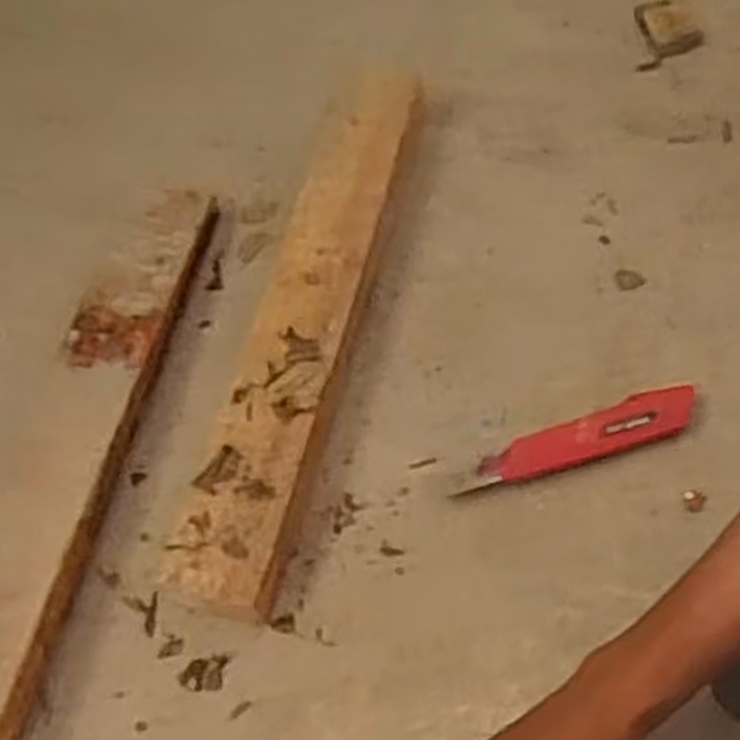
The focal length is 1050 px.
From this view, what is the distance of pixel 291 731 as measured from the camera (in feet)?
1.951

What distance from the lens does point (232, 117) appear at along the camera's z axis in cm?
83.7

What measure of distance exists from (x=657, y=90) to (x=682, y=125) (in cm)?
3.9

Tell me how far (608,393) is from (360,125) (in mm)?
261

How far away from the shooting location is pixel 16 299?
767 millimetres

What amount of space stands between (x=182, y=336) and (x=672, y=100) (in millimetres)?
405

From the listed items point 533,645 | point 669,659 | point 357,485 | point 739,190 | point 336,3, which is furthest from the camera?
point 336,3

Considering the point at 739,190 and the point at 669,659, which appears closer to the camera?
the point at 669,659

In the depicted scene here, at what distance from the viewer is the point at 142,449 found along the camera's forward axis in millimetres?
697

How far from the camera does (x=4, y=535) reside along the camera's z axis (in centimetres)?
64.8

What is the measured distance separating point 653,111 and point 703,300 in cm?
17.6

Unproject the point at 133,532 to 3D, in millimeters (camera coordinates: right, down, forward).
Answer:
(-139, 100, 672)

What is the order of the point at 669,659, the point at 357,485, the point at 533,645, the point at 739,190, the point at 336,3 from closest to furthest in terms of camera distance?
the point at 669,659
the point at 533,645
the point at 357,485
the point at 739,190
the point at 336,3

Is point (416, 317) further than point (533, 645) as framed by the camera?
Yes

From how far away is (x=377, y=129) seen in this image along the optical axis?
0.774 m

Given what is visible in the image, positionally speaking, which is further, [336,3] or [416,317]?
[336,3]

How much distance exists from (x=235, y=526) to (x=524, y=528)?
171mm

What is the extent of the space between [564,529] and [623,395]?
108 mm

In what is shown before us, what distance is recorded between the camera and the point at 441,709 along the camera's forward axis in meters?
0.589

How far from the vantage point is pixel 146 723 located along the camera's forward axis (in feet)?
2.000

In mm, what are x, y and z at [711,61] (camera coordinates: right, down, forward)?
(267, -242, 807)

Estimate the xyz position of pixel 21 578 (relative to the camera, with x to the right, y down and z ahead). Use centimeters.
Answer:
(-19.0, 11.8, 62.8)

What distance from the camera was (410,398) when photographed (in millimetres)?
700
